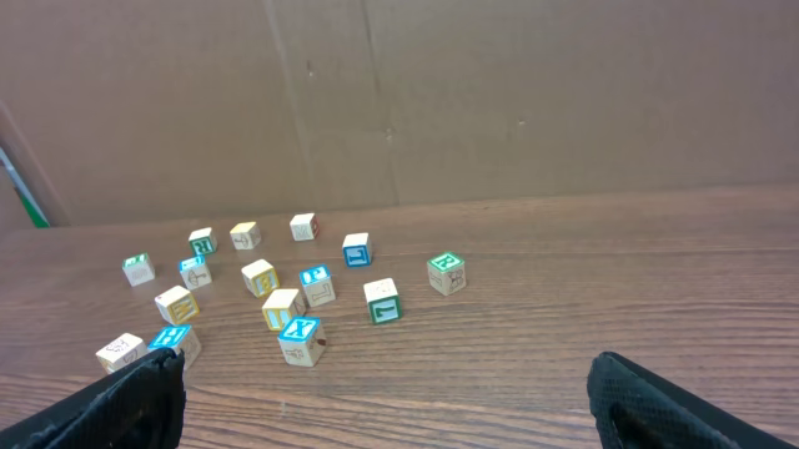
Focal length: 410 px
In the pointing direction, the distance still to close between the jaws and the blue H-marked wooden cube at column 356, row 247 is 35.9 centimetres.
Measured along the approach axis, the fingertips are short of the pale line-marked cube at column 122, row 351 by 21.7 centimetres.
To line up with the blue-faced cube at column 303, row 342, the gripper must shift left.
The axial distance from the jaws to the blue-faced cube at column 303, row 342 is 20.0 centimetres.
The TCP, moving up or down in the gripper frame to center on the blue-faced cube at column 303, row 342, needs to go 16.5 centimetres down.
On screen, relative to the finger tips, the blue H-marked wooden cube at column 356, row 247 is higher.
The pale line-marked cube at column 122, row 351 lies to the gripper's left.
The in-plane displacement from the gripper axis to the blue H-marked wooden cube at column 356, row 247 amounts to 5.0 centimetres to the left and 15.8 centimetres down.
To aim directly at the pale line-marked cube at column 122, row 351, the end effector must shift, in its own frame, down.
